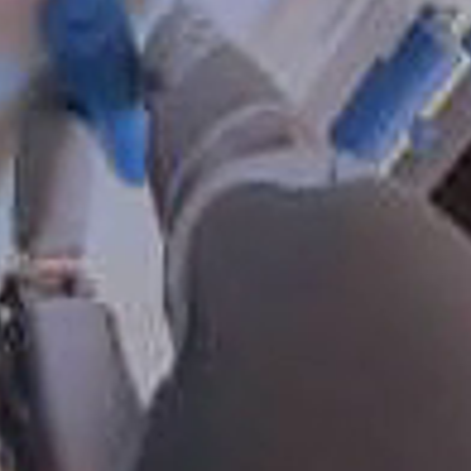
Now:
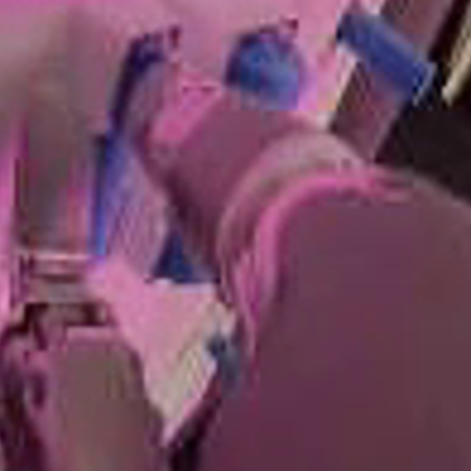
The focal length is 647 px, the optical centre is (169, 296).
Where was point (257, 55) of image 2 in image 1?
[430, 20]
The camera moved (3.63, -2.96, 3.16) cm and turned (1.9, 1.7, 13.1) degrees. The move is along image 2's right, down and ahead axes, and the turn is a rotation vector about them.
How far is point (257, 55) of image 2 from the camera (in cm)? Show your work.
In image 1: (430, 20)
Lens distortion: too large to triangulate
Estimated depth ≈ 15.6 cm
